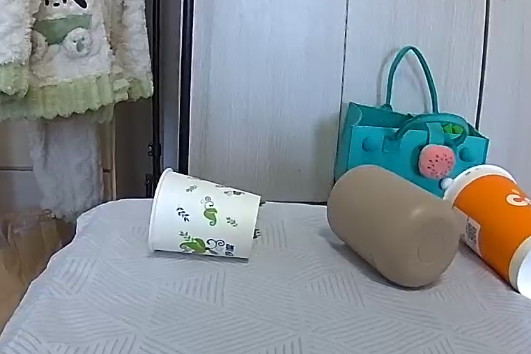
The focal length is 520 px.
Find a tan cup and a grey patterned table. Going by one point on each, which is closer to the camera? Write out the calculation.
Tan cup: pixel (395, 236), depth ≈ 36.1 cm
Grey patterned table: pixel (220, 353), depth ≈ 29.4 cm
Depths: 29.4 < 36.1
Closer to the camera: grey patterned table
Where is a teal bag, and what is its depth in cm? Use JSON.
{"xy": [412, 138], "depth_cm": 90.4}
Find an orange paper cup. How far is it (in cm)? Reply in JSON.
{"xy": [509, 228], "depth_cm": 38.5}
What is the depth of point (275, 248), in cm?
43.9
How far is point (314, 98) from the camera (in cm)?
106.9
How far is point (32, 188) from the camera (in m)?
1.257
